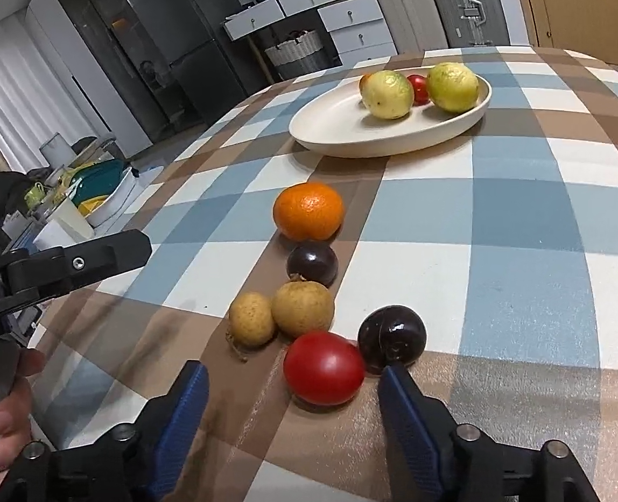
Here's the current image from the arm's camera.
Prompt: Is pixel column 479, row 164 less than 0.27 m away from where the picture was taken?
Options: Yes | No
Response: Yes

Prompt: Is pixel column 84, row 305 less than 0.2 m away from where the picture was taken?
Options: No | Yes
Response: No

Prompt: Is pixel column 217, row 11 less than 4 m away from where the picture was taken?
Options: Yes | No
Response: Yes

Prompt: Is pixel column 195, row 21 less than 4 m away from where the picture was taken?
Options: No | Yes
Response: Yes

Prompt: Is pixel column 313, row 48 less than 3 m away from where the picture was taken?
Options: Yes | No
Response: Yes

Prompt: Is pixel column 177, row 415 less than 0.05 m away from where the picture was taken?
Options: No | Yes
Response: No

